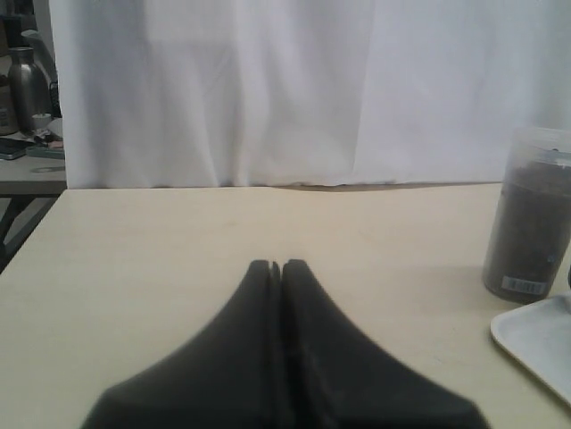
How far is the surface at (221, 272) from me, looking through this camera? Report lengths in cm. It's 50.2 cm away.
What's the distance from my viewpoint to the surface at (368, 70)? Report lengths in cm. It's about 65.4 cm away.
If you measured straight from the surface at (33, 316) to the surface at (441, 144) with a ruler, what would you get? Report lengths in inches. approx 24.1 in
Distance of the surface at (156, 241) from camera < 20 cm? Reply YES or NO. NO
